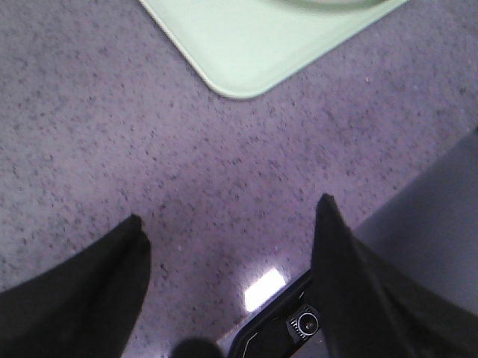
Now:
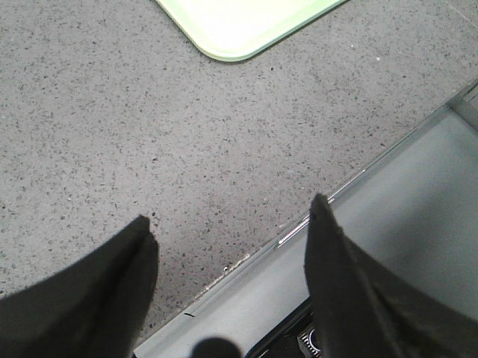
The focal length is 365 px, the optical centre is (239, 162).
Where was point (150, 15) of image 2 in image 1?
[158, 43]
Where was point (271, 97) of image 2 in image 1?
[283, 136]
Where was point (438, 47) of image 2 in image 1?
[453, 81]
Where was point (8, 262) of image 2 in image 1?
hidden
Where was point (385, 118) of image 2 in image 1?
[398, 159]
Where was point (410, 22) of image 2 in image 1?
[426, 53]
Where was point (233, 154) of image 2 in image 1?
[244, 200]
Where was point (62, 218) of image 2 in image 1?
hidden
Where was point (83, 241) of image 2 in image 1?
hidden
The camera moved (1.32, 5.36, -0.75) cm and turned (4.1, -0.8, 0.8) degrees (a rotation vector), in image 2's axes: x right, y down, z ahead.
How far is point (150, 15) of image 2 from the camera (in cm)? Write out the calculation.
Match in image 1: (158, 43)
Lens distortion: small
With the camera's turn undone = (158, 43) rotated by (-4.1, 0.8, -0.8) degrees = (163, 73)
Shift in y = 73 - 15 = 58 px
Pixels from centre = 73 - 162 = -89 px
Depth = (focal length * move down - pixels from centre * move ahead) / shift = (365 * 5.36 - (-89) * (-0.75)) / 58 = (1956.4 - 66.75) / 58 = 1889.65 / 58 = 32.6 cm
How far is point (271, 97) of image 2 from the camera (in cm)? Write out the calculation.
Match in image 1: (283, 136)
Lens distortion: small
With the camera's turn undone = (283, 136) rotated by (-4.1, 0.8, -0.8) degrees = (288, 161)
Shift in y = 161 - 97 = 64 px
Pixels from centre = 161 - 162 = -1 px
Depth = (focal length * move down - pixels from centre * move ahead) / shift = (365 * 5.36 - (-1) * (-0.75)) / 64 = (1956.4 - 0.75) / 64 = 1955.65 / 64 = 30.6 cm
